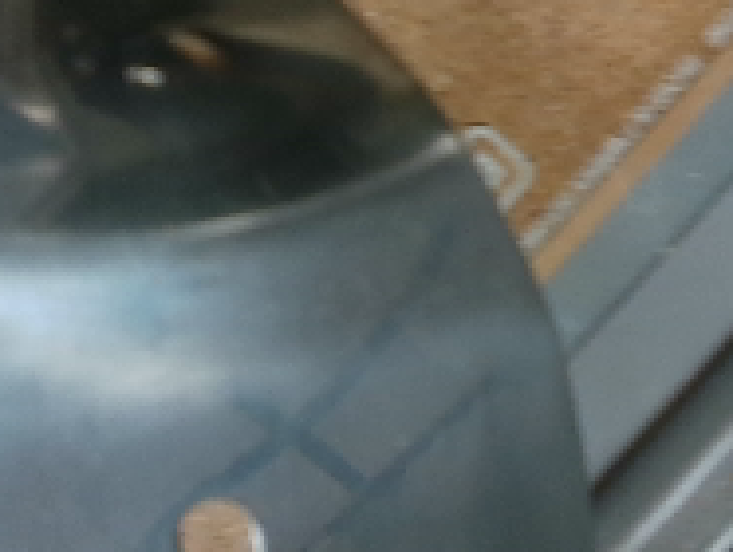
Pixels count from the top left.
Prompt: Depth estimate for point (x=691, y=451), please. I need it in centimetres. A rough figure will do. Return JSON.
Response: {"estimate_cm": 16}

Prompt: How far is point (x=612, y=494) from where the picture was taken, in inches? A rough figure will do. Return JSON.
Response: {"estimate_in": 7}

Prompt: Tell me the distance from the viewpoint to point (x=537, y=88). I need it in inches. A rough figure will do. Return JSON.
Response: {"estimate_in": 9}

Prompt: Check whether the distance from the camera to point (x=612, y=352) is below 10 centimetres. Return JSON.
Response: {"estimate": false}

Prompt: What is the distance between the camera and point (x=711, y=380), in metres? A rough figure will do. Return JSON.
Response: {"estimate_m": 0.17}

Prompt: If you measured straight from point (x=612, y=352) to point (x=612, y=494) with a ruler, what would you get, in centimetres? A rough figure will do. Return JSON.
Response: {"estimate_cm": 2}

